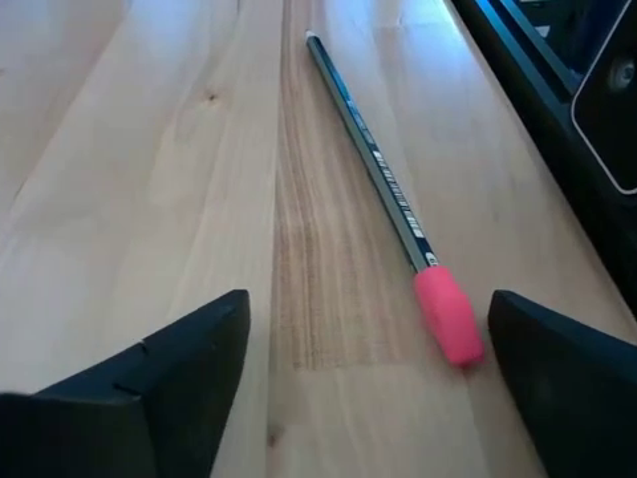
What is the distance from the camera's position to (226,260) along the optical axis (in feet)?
0.44

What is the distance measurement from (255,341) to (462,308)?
54mm

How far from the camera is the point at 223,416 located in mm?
93

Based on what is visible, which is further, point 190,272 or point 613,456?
point 190,272

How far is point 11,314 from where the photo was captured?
12.7cm

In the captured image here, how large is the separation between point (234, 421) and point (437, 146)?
0.383 ft

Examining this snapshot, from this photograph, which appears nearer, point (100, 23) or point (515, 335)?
point (515, 335)

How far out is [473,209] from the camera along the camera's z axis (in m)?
0.14

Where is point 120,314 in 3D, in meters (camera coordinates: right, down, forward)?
(-0.057, 0.022, 0.124)

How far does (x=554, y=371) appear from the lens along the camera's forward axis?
0.256 feet

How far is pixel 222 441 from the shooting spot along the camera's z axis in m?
0.10

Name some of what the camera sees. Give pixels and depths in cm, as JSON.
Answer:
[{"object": "pencil", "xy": [373, 158], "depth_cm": 14.8}, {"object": "pink eraser", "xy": [447, 316], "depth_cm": 10.6}]

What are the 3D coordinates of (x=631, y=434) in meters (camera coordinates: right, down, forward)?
(0.046, 0.029, 0.061)

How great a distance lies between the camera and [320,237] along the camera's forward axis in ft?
0.45

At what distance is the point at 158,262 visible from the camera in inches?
5.30

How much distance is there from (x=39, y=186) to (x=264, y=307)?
10.6 cm

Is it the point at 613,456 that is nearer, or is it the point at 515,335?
the point at 613,456

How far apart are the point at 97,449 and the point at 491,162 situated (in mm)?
145
